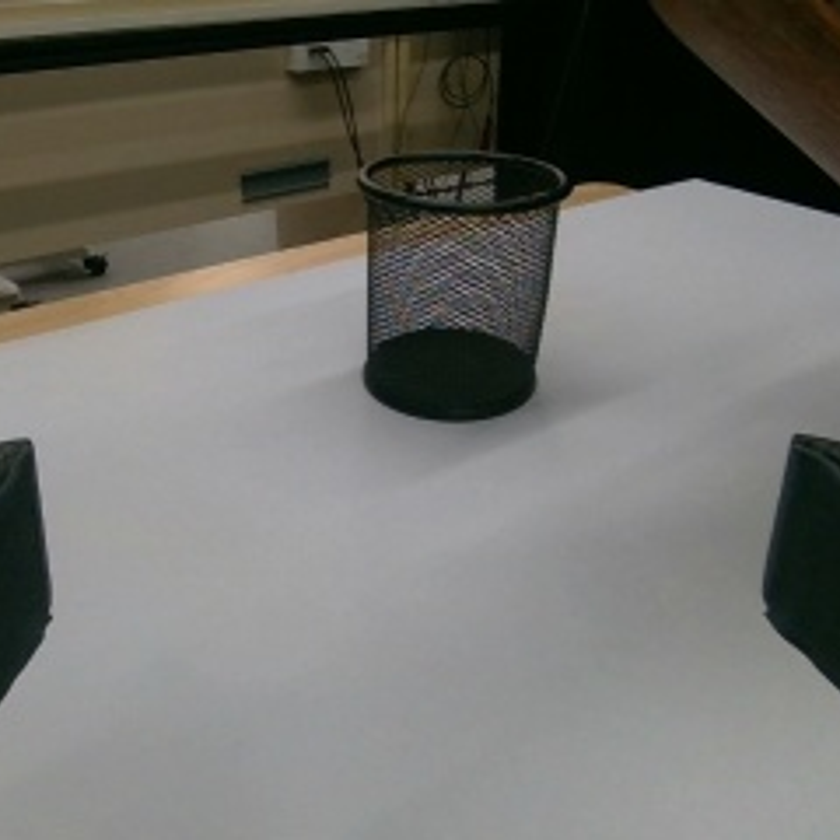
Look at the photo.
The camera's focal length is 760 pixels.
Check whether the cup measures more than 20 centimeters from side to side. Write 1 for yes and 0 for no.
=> 0
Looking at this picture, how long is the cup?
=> Roughly 12.6 centimeters at its longest.
